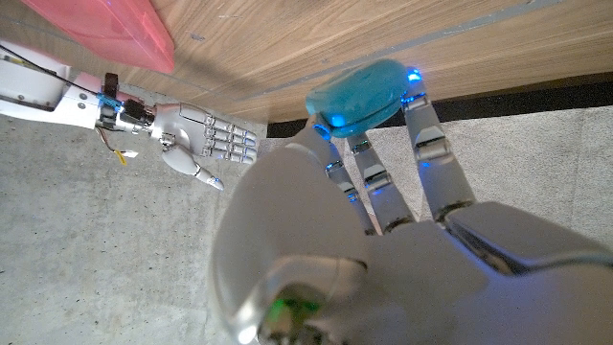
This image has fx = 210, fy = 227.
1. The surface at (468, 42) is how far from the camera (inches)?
12.1 in
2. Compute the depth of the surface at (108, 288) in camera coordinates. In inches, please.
28.2 in
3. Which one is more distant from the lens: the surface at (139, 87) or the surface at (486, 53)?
the surface at (139, 87)
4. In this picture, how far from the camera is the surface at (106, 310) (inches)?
28.3 in
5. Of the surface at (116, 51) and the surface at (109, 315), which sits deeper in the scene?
the surface at (109, 315)
